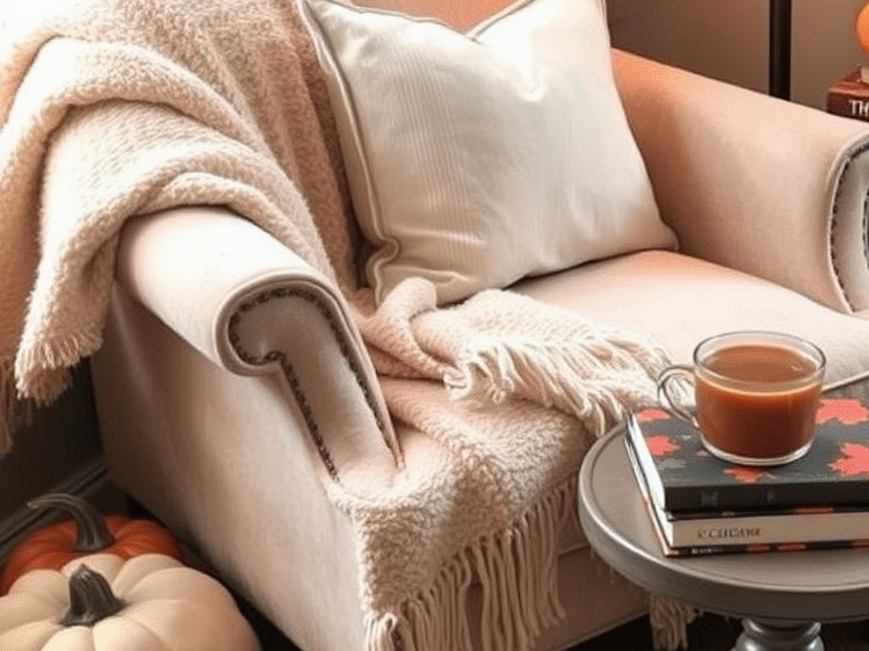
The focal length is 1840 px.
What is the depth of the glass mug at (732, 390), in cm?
171.3
